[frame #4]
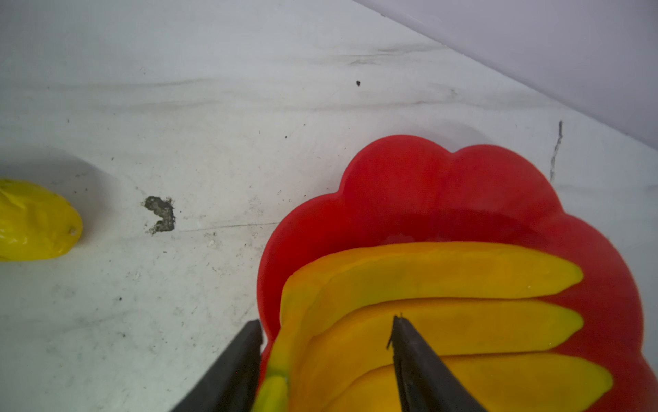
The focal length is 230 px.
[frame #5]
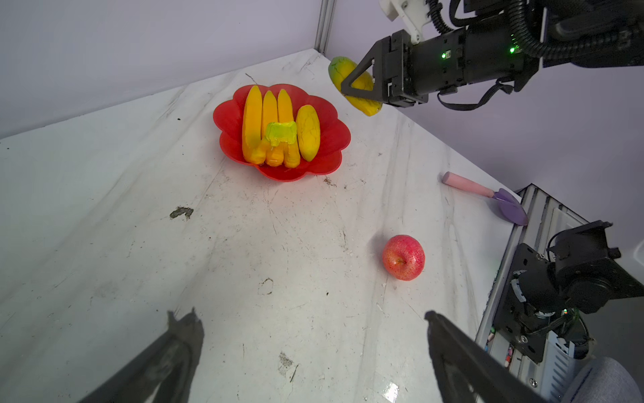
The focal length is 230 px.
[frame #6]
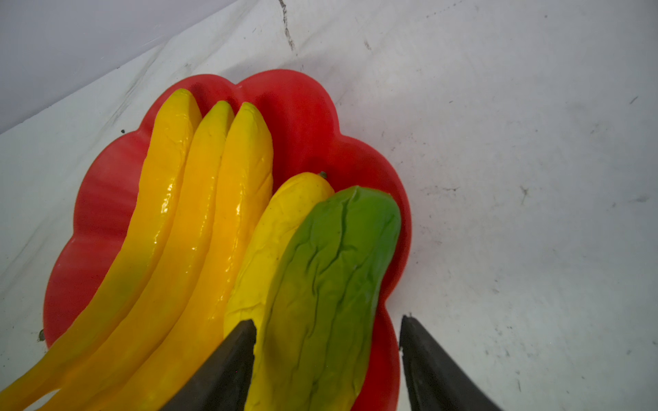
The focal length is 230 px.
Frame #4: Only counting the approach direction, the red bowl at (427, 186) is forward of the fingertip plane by 9.3 cm.
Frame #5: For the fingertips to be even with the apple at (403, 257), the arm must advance 19.4 cm.
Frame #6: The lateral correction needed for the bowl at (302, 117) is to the left.
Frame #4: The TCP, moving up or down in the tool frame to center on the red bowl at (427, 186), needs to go 1.9 cm up.
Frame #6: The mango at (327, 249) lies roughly 3.2 cm from the fingertips.
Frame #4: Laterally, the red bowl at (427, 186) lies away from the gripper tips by 7.7 cm right.
